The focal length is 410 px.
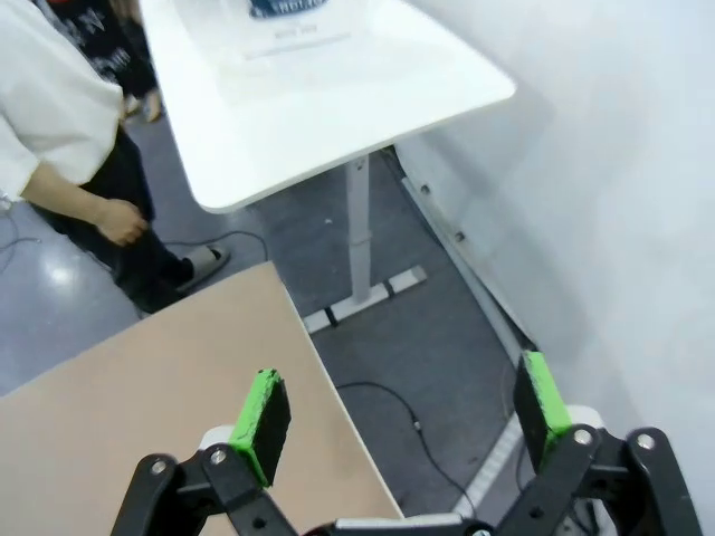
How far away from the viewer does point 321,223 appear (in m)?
1.653

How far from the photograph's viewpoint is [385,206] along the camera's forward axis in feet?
5.634

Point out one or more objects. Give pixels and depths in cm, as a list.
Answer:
- wall (603, 168): 67.5 cm

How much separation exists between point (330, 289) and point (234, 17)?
999 millimetres

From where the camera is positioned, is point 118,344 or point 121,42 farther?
point 121,42

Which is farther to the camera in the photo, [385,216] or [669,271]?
[385,216]

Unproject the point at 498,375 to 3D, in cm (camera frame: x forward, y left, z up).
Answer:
(137.4, -48.6, -35.7)

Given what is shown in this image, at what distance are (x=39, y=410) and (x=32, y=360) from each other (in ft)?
4.596

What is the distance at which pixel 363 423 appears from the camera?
4.181 feet

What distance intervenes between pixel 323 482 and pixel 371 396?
0.999 metres

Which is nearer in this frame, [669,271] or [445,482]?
[669,271]

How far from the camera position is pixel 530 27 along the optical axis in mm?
673

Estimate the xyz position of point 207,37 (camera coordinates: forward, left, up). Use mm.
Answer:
(718, 333, 510)

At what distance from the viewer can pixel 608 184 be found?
26.94 inches

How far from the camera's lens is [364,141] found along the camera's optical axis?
0.572 m

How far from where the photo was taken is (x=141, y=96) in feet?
5.599

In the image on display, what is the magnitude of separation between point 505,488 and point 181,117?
1374 mm

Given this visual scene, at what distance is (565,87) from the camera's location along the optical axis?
673 mm
